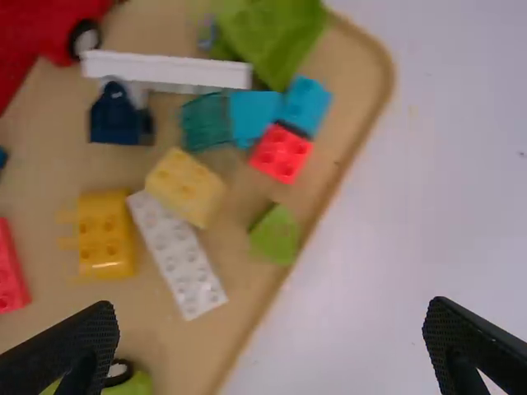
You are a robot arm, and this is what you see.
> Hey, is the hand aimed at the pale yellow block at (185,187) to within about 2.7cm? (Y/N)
N
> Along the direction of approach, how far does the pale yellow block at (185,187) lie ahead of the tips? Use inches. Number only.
4.9
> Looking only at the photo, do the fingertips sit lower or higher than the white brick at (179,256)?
lower
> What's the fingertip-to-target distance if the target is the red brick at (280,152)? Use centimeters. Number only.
13.6
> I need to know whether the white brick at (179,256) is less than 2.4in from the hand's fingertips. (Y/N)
N
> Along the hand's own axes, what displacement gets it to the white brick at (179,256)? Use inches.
left 2.6; down 2.5; forward 4.6
